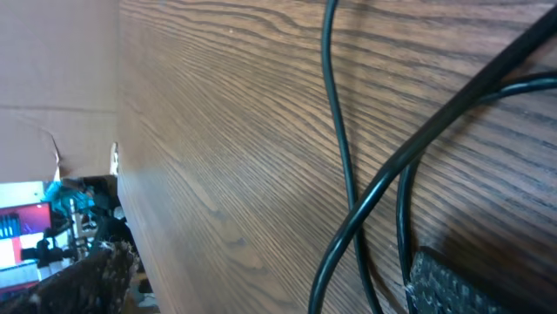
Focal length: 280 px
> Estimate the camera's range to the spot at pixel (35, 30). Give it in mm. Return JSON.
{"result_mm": 481}
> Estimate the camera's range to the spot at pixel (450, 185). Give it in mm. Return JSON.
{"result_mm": 99}
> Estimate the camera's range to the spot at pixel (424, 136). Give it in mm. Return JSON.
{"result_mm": 82}
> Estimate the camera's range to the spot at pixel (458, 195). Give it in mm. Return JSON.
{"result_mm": 97}
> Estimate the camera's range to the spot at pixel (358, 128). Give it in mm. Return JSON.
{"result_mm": 127}
